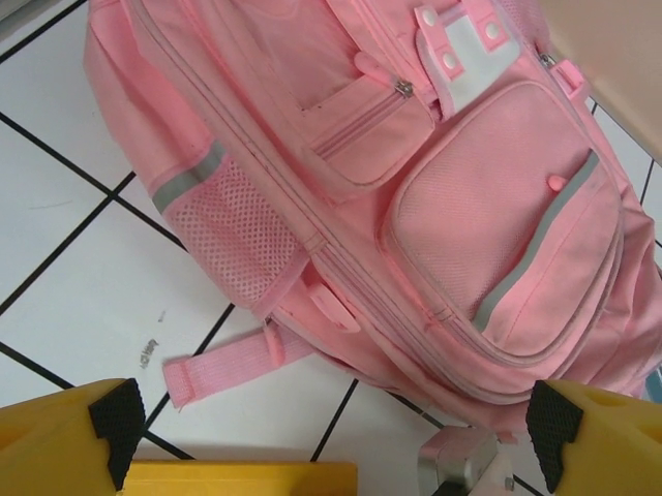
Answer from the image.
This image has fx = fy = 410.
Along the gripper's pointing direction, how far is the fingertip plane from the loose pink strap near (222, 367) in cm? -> 12.3 centimeters.
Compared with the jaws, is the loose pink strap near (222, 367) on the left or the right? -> Left.
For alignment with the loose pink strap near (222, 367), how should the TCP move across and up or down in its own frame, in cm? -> Left 6.7 centimeters / down 10.3 centimeters.
